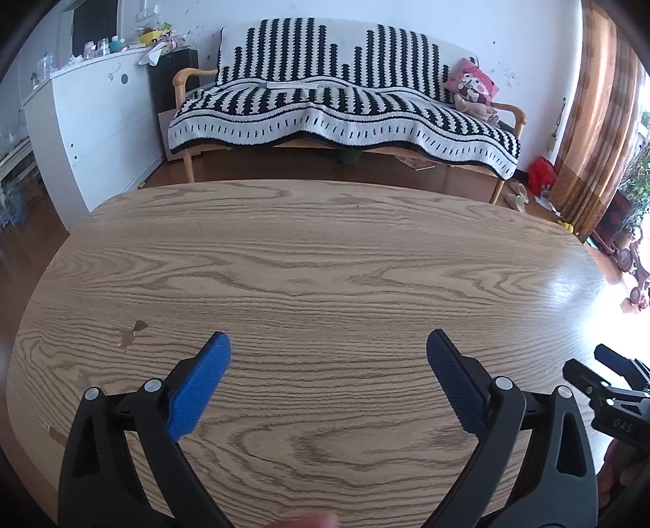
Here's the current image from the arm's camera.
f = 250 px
Q1. Going by depth from the camera, is the wooden table at pixel 325,252 the nearer one relative to the sofa at pixel 325,101?
A1. yes

Q2. For the point at 294,80 and the point at 416,368, which is farther from the camera?
A2. the point at 294,80

Q3. Which would the camera see as farther away: the point at 310,205 or the point at 400,338?
A3. the point at 310,205

